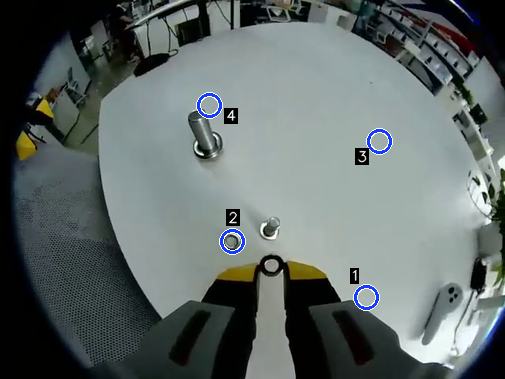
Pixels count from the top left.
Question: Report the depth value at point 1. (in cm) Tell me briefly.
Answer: From the lens, point 1 is about 14.7 cm away.

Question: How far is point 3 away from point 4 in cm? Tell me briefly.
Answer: From point 3 to point 4 it is 28.5 cm.

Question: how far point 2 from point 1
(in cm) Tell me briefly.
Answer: In the real scene, point 2 and point 1 are separated by 18.0 cm, point to point.

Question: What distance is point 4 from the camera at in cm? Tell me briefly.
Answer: In camera coordinates, point 4 has a depth of 22.8 cm.

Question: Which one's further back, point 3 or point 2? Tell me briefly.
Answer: Between point 3 and point 2, the more distant from the lens is point 3.

